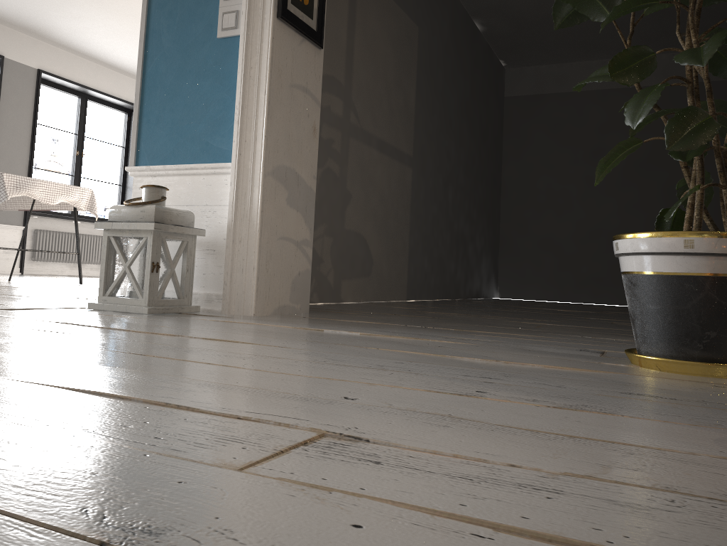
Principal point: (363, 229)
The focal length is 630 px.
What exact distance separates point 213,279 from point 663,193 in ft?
20.8

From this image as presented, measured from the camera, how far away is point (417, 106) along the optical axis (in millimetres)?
5255

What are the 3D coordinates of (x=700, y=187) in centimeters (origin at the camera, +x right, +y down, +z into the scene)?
(76, -10, 141)

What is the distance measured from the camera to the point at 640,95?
1427mm

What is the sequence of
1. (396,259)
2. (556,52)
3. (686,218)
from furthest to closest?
(556,52)
(396,259)
(686,218)

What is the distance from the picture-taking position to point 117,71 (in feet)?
30.2

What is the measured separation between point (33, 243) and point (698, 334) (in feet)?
28.4

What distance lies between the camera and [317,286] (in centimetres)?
374

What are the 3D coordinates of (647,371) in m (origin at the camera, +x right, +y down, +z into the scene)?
(0.60, 0.30, 1.33)

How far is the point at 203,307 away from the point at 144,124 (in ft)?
2.85

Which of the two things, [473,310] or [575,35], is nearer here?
[473,310]

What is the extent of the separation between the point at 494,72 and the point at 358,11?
3.91m

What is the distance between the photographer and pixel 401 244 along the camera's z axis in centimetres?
496

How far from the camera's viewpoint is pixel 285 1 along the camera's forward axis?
2.54m

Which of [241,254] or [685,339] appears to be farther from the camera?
[241,254]

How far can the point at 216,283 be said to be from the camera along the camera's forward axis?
2.50 m

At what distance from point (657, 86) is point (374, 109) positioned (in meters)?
3.13

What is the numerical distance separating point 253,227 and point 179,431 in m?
1.81

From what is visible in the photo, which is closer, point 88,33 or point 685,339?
point 685,339

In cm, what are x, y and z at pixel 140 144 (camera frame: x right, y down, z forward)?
(-97, -37, 274)

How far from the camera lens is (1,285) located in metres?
4.07

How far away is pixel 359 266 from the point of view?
4263 mm

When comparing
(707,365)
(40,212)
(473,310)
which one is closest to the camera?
(707,365)
